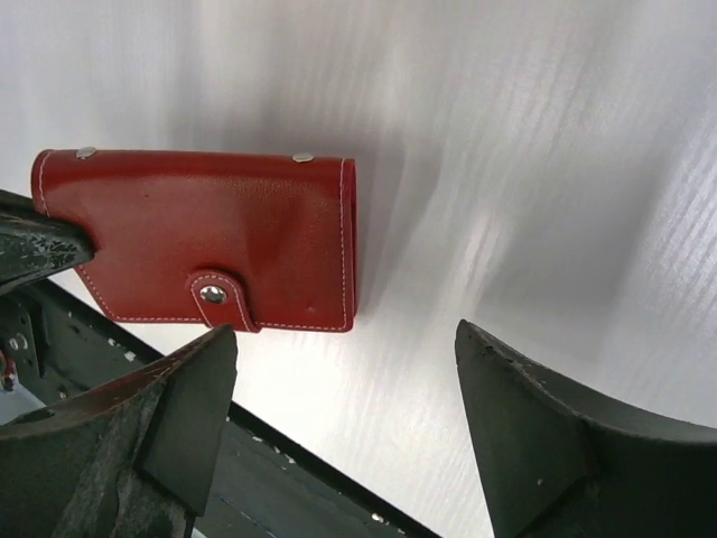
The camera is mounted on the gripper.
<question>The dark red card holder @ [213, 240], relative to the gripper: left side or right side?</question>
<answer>Left.</answer>
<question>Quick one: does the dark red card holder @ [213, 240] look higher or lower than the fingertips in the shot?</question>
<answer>Higher.</answer>
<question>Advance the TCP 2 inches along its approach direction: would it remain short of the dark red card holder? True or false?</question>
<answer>False.</answer>
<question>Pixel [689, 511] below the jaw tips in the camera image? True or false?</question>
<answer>True.</answer>
